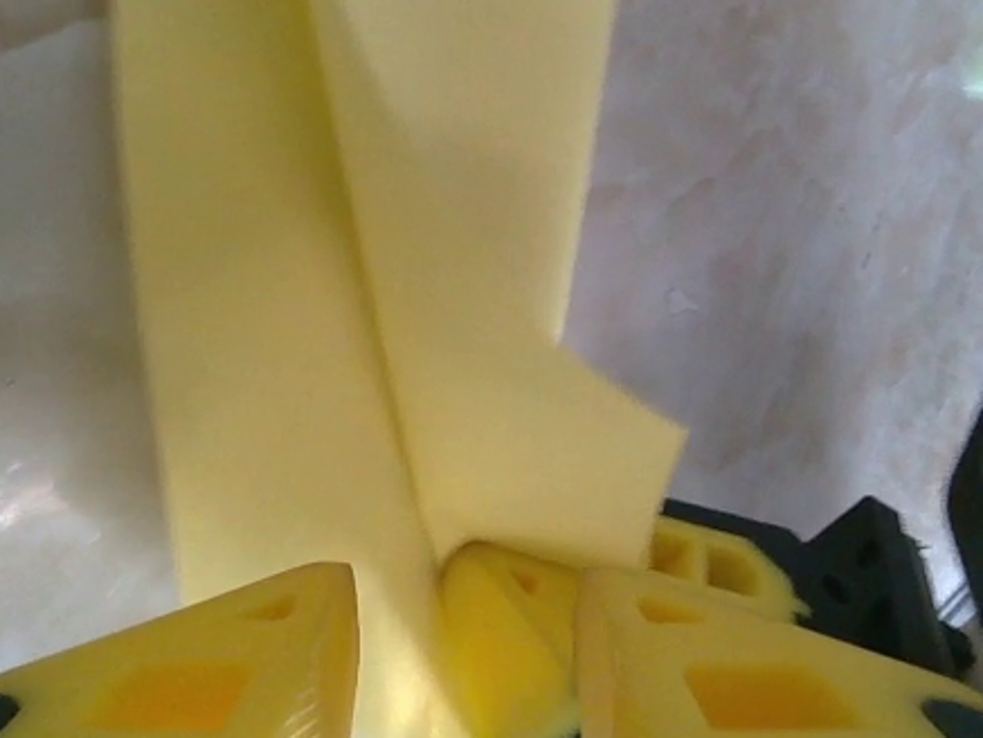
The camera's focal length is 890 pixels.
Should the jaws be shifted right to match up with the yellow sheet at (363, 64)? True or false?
false
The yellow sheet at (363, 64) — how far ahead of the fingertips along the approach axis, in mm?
66 millimetres
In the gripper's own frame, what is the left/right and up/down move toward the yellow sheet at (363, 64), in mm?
16 millimetres left; 43 millimetres up
